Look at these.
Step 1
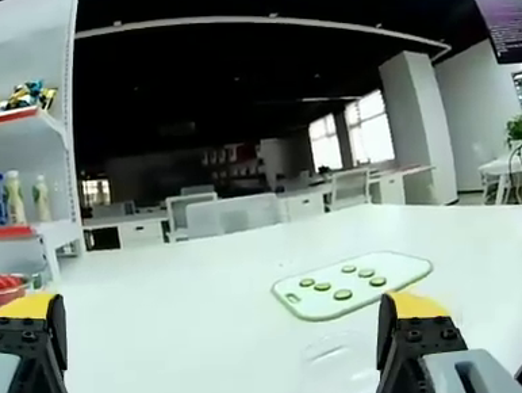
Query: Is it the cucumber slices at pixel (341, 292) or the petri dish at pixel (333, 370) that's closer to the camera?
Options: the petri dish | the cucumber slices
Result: the petri dish
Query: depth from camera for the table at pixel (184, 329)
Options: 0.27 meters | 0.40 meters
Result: 0.40 meters
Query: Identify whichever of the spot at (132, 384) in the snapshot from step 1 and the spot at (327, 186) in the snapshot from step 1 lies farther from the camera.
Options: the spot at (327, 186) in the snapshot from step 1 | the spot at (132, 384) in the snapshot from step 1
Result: the spot at (327, 186) in the snapshot from step 1
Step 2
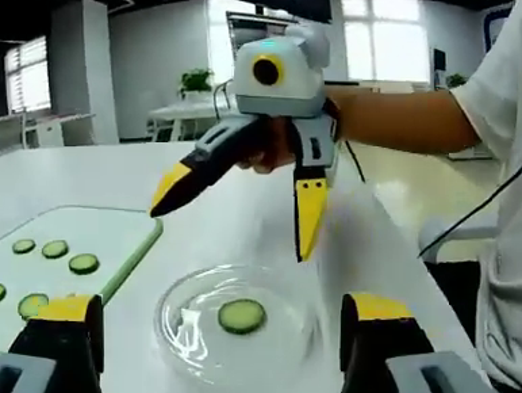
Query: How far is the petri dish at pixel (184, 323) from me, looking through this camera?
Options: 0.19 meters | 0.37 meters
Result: 0.19 meters
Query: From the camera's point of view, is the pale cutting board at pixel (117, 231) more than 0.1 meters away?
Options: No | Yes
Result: Yes
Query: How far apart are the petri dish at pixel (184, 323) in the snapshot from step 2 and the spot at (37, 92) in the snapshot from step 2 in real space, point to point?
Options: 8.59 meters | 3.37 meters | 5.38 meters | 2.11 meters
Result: 5.38 meters
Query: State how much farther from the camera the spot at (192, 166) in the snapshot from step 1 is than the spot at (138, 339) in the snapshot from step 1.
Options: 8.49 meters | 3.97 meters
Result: 3.97 meters
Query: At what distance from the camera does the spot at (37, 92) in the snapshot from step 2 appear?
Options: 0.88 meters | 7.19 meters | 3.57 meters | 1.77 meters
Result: 3.57 meters
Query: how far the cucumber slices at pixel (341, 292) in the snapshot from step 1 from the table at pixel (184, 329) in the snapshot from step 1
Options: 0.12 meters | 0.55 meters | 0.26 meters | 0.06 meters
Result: 0.26 meters
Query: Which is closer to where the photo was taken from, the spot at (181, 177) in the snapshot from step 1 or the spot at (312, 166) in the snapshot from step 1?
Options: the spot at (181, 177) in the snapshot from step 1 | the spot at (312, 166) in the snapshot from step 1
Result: the spot at (181, 177) in the snapshot from step 1
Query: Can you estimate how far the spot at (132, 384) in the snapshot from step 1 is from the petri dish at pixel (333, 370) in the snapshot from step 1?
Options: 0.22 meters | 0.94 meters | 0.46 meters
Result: 0.22 meters
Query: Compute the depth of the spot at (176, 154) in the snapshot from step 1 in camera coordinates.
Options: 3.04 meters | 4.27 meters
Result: 4.27 meters
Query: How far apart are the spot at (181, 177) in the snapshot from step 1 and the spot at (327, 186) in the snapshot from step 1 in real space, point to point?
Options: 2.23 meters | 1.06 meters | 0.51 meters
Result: 2.23 meters
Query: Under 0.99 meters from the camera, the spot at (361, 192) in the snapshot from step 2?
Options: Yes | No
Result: Yes
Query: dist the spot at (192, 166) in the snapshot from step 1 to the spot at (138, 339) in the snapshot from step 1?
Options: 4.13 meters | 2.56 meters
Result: 4.13 meters
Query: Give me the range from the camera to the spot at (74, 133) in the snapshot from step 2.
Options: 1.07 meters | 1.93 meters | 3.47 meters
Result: 3.47 meters
